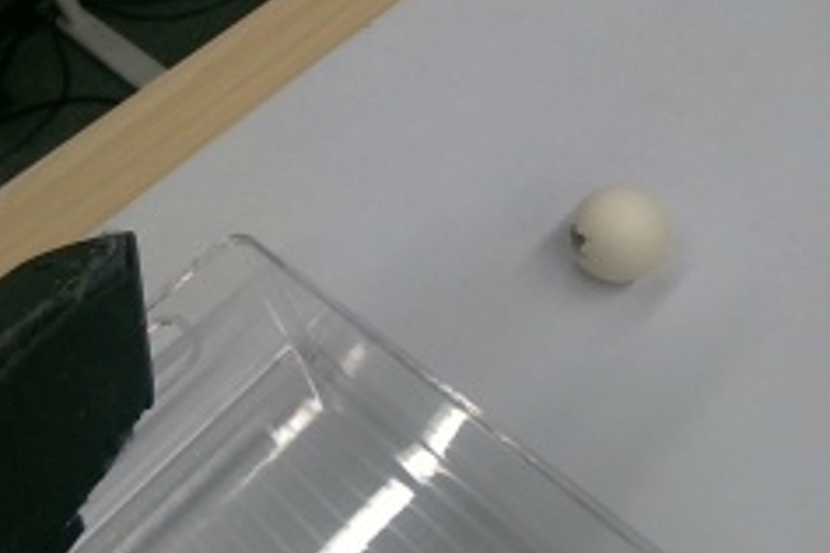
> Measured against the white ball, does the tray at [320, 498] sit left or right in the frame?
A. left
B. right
A
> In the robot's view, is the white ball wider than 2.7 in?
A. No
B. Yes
A
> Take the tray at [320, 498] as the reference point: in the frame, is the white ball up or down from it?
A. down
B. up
B
